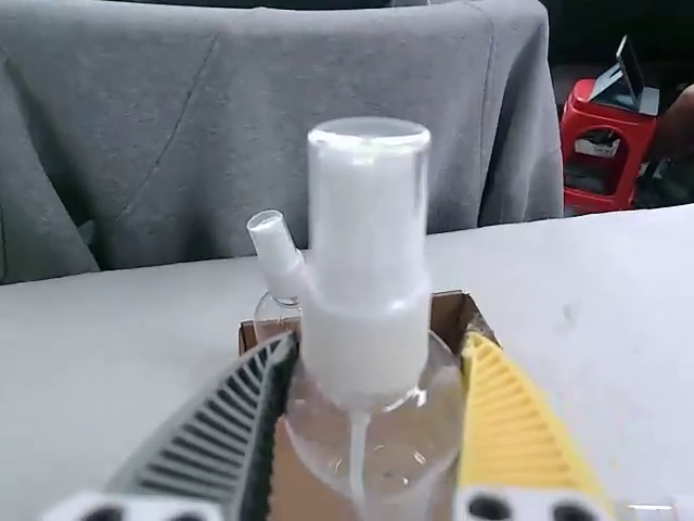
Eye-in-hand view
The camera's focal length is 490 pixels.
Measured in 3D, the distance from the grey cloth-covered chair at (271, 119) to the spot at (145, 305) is 17.8 cm.
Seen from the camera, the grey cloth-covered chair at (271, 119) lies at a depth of 36.5 cm.
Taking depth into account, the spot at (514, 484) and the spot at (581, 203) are 123.0 cm apart.
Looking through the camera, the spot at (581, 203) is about 117.1 cm away.
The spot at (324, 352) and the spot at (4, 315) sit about 38.5 cm from each other.
